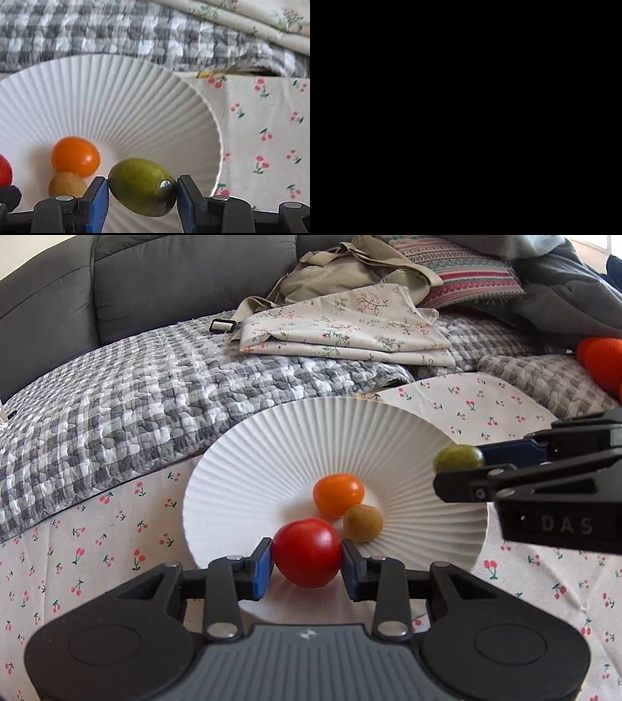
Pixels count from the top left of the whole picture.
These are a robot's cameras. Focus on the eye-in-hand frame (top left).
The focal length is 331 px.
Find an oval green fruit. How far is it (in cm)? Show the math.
Location: (142, 186)
Edges: (134, 213), (150, 160)
Apparent size = √((150 − 134)² + (213 − 160)²) = 55 px
True size ≈ 2.3 cm
Distance = focal length × true size ÷ apparent size = 331 × 2.3 ÷ 55 = 13.8 cm
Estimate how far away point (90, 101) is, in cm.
28.4
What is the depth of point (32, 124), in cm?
27.1
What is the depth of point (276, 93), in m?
0.28
